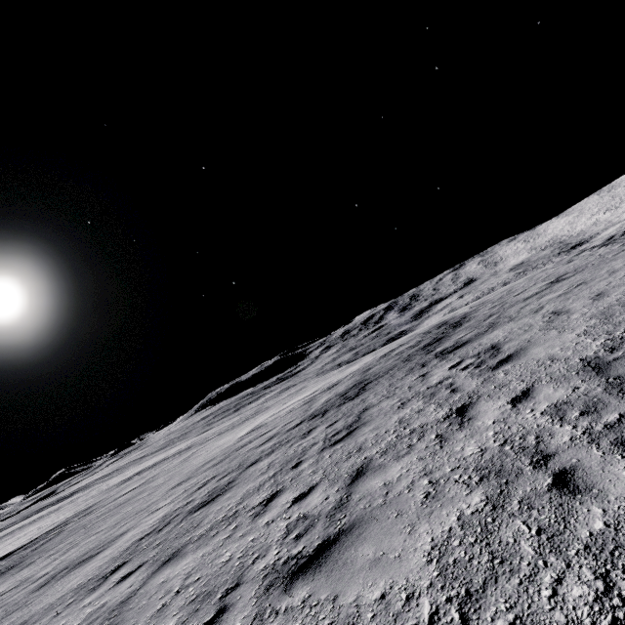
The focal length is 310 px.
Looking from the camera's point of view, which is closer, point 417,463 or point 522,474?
point 522,474

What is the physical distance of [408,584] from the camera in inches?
110

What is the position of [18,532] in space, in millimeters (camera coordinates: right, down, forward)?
(-26146, 19555, 27750)

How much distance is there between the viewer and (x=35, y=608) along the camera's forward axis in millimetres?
7234

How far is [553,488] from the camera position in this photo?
2.99 m

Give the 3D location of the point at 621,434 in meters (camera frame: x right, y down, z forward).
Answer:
(3.19, 1.25, 3.22)

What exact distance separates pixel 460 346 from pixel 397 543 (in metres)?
9.21

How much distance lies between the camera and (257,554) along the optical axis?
4.55 m

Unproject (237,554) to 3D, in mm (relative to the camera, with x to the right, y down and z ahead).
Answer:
(-1157, 3743, 4840)

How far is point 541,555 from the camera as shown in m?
2.44

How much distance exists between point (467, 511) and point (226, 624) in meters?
2.94

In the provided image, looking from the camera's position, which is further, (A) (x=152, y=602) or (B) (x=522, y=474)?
(A) (x=152, y=602)

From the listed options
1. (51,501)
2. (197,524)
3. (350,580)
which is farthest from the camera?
(51,501)

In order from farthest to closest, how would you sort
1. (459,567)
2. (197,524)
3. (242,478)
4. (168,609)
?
(242,478) → (197,524) → (168,609) → (459,567)

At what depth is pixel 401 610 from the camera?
2582 mm

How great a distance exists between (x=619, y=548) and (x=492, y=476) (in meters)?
1.41

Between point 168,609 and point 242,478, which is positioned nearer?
point 168,609

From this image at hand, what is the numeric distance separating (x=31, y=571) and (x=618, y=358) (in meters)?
18.1

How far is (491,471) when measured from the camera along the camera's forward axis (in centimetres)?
369

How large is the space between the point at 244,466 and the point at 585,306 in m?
11.0

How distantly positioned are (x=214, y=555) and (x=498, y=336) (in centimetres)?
939

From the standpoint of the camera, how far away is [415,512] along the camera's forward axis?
3672 millimetres

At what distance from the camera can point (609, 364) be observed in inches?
184
